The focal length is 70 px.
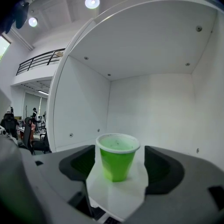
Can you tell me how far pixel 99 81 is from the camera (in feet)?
0.968

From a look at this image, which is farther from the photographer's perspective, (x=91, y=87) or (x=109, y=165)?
(x=91, y=87)

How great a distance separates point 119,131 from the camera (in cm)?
30.8

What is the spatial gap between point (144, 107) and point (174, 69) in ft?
0.633

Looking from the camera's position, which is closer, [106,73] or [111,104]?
[106,73]

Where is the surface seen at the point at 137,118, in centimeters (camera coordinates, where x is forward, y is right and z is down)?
(26.2, 10.5, 2.7)

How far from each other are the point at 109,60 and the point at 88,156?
266mm

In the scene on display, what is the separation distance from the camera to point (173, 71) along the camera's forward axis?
163 mm

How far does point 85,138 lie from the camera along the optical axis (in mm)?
254

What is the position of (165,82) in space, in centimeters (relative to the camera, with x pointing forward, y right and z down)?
(19.5, 20.3, -11.7)

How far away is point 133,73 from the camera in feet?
0.837

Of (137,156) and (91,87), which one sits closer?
(137,156)

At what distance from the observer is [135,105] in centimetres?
27.0

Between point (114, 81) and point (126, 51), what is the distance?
196mm

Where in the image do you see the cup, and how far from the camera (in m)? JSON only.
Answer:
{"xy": [117, 159], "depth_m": 0.069}

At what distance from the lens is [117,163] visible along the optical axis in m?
0.069

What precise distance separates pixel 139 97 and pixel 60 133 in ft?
1.052

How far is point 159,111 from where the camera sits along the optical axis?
0.210 m
